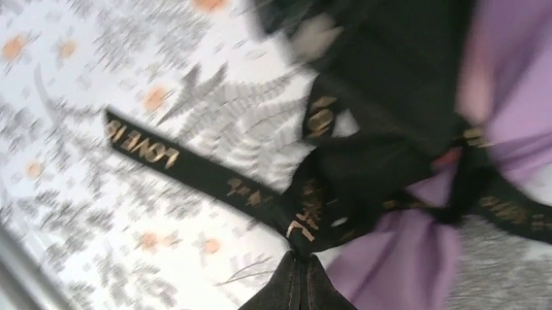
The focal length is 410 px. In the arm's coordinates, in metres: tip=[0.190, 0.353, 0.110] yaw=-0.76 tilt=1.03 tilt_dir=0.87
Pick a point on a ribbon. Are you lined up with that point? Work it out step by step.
Ribbon: pixel (140, 145)
Spot straight below the gripper: (322, 267)
Error right in the image ≈ -0.121 m
Error up in the image ≈ 0.081 m
Image right, in the arm's axes = (cos(yaw), sin(yaw)) = (cos(-0.76), sin(-0.76)) = (0.725, -0.689)
Image up, in the arm's axes = (-sin(yaw), cos(yaw)) = (0.689, 0.725)
Move = error right × image right + error up × image up = -0.121 × (0.725, -0.689) + 0.081 × (0.689, 0.725) = (-0.032, 0.142) m
Goal = tip + move = (0.190, 0.353) + (-0.032, 0.142) = (0.158, 0.495) m
Length of the move = √((-0.032)² + 0.142²) = 0.146 m
Lined up (within 0.02 m)? 0.146 ≥ 0.02, so no
